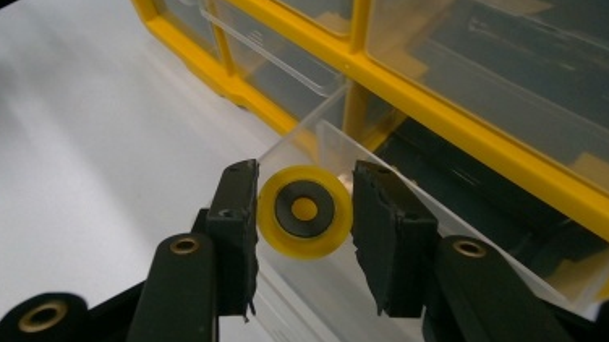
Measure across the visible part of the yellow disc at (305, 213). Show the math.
Physical size ≈ 2.3 cm
Edges: (305, 166), (305, 258)
Size in pixels = 258 - 166 = 92 px
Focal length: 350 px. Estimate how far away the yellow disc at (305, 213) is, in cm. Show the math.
Depth = focal length * physical size / size in pixels = 350 * 2.3 / 92 = 8.7 cm
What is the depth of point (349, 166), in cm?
17.3
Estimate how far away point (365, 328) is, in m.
0.207
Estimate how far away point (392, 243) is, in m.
0.072
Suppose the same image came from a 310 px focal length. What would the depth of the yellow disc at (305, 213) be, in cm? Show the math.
Depth = focal length * physical size / size in pixels = 310 * 2.3 / 92 = 7.8 cm
